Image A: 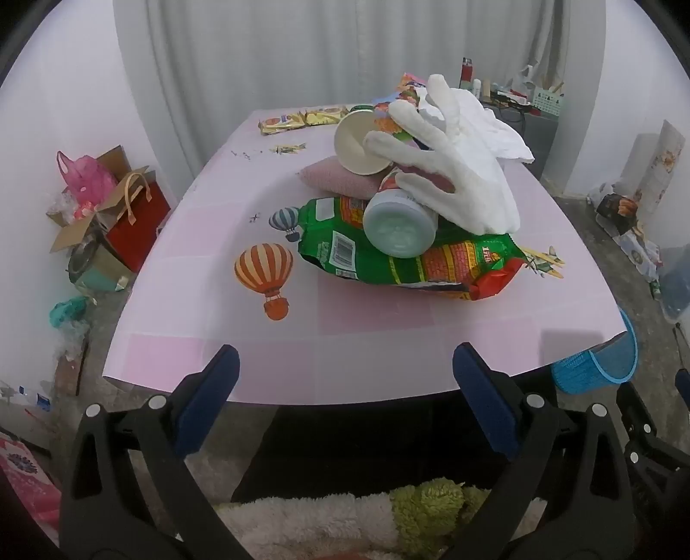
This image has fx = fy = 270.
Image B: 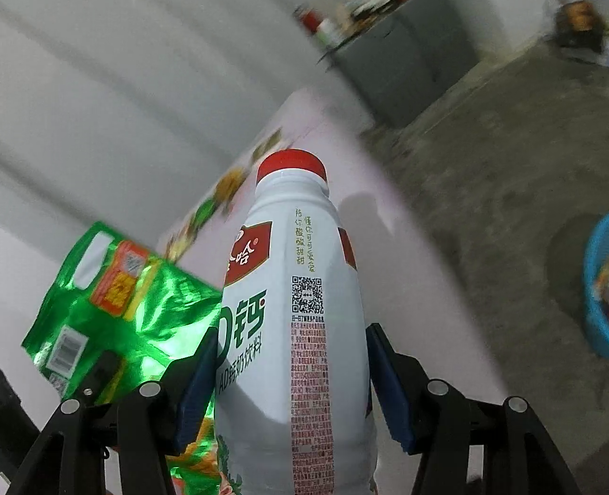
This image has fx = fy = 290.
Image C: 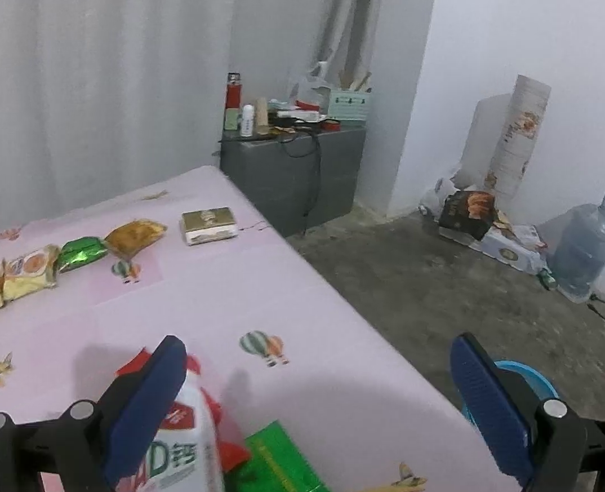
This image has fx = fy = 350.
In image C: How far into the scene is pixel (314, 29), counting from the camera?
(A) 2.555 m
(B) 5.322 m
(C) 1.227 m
C
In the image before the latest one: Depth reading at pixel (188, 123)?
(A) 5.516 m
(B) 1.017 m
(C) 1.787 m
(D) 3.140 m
B
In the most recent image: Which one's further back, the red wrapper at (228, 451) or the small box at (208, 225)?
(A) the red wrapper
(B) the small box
B
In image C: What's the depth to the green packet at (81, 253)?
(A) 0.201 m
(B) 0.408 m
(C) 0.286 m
B
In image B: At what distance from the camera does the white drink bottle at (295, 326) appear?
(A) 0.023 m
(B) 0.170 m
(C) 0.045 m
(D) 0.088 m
D
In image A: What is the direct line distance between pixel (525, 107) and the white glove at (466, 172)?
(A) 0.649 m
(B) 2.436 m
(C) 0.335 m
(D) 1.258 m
D
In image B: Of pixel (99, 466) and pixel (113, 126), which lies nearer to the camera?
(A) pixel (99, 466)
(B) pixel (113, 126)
A
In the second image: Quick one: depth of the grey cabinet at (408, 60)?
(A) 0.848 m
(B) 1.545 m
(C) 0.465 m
A
